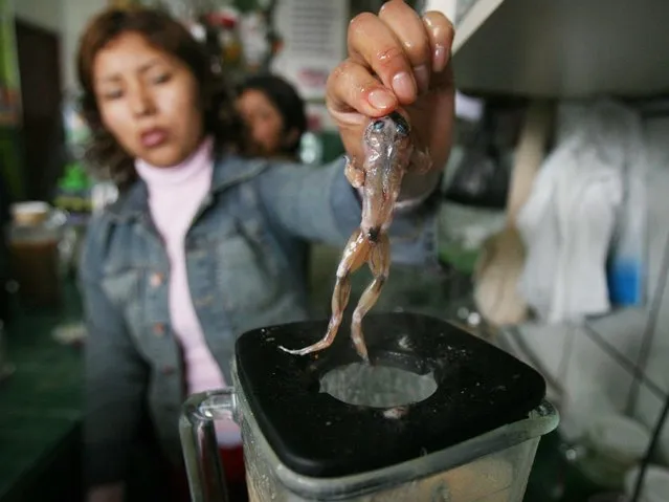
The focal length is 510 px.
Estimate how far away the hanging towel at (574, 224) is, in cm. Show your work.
Opposite edges: (581, 104), (581, 318)
Physical size ≈ 28.9 cm
Size in pixels = 318 - 104 = 214 px
Depth = focal length · physical size / size in pixels = 510 · 28.9 / 214 = 68.9 cm
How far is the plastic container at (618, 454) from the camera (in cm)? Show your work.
Opposite edges: (630, 418), (593, 481)
Physical size ≈ 9.3 cm
Size in pixels = √((630 - 593)² + (481 - 418)²) = 73 px
Depth = focal length · physical size / size in pixels = 510 · 9.3 / 73 = 65.0 cm
